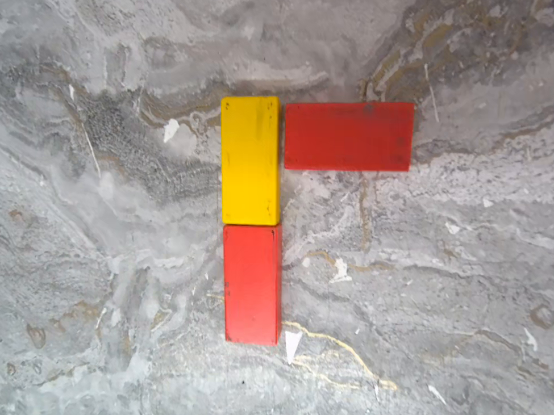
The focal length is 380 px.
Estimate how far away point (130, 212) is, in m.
0.225
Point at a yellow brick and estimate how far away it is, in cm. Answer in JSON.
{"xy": [250, 161], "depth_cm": 19.4}
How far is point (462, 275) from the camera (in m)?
0.200
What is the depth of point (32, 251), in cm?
24.1
